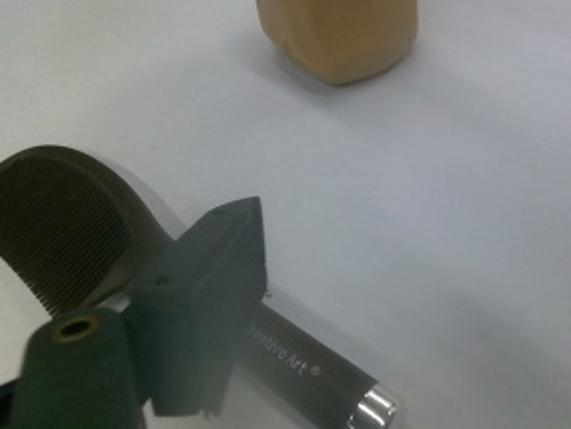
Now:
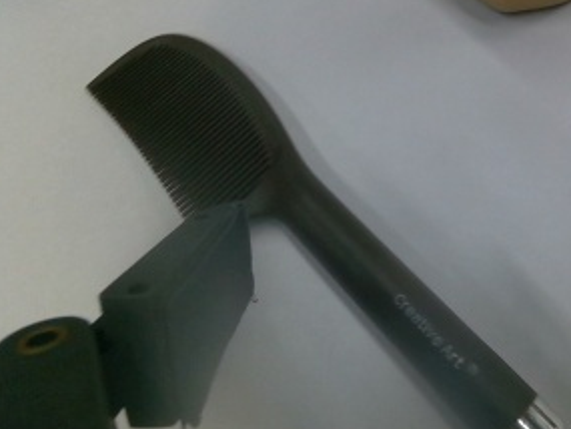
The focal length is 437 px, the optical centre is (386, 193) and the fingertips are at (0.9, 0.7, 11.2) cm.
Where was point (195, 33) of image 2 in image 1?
[62, 142]
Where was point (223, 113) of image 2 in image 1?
[86, 204]
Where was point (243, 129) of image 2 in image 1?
[105, 215]
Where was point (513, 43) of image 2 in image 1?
[351, 108]
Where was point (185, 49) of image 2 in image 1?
[51, 156]
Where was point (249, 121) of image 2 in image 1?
[111, 207]
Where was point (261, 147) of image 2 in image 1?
[123, 228]
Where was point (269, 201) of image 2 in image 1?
[127, 275]
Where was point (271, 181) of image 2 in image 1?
[132, 255]
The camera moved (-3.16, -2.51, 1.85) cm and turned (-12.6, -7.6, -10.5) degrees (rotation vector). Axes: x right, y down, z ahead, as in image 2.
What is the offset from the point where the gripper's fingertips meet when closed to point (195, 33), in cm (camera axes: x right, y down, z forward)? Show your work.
Same point in image 1: (62, 142)
Lens distortion: small
Without the rotation = (62, 142) rotated by (12.6, 7.6, 10.5) degrees = (150, -4)
Disparity in x = 150 − 195 = -45 px
Pixels from centre = 150 − 386 = -236 px
Depth = (focal length × move right − pixels from centre × move ahead) ÷ disparity = (437 × (-3.16) − (-236) × 1.85) ÷ (-45) = (-1380.92 − (-436.6)) ÷ (-45) = -944.32 ÷ (-45) = 21.0 cm
Right of the camera = (x − centre x) × depth ÷ focal length = (195 − 386) × 21.0 ÷ 437 = -9.2 cm
Down from the camera = (y − centre y) × depth ÷ focal length = (33 − 193) × 21.0 ÷ 437 = -7.7 cm
From the fingertips = (right, down, depth) − fingertips = (-9.2, -7.7, 21.0) − (0.9, 0.7, 11.2) = (-10.1, -8.4, 9.8) cm
Between the fingers? no
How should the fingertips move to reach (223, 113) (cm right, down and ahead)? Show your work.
Same point in image 1: (86, 204)
Lens distortion: small
Without the rotation = (86, 204) rotated by (12.6, 7.6, 10.5) degrees = (168, 62)
Disparity in x = 168 − 223 = -55 px
Pixels from centre = 168 − 386 = -218 px
Depth = (focal length × move right − pixels from centre × move ahead) ÷ disparity = (437 × (-3.16) − (-218) × 1.85) ÷ (-55) = (-1380.92 − (-403.3)) ÷ (-55) = -977.62 ÷ (-55) = 17.8 cm
Right of the camera = (x − centre x) × depth ÷ focal length = (223 − 386) × 17.8 ÷ 437 = -6.6 cm
Down from the camera = (y − centre y) × depth ÷ focal length = (113 − 193) × 17.8 ÷ 437 = -3.3 cm
From the fingertips = (right, down, depth) − fingertips = (-6.6, -3.3, 17.8) − (0.9, 0.7, 11.2) = (-7.5, -4.0, 6.6) cm
Between the fingers? no
